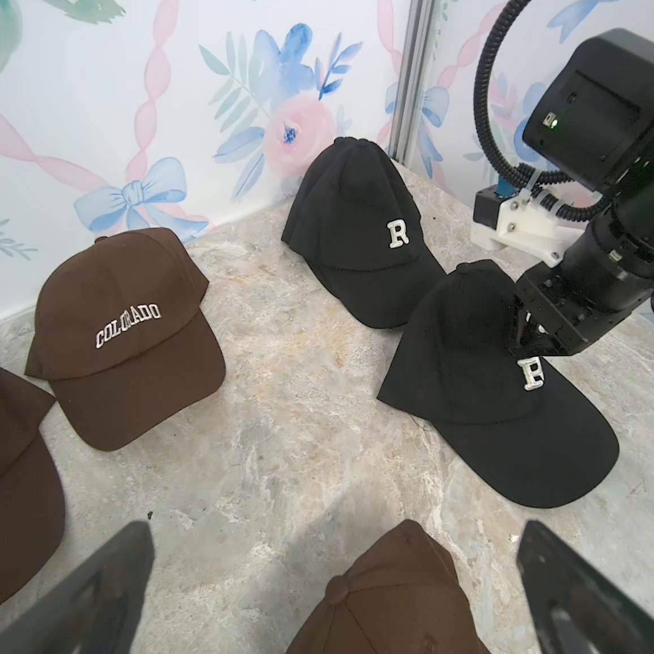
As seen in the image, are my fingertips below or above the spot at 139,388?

below

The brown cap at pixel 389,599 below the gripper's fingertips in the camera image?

yes

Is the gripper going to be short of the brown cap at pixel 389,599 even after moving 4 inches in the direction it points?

no

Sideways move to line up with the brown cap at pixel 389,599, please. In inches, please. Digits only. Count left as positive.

-1.2

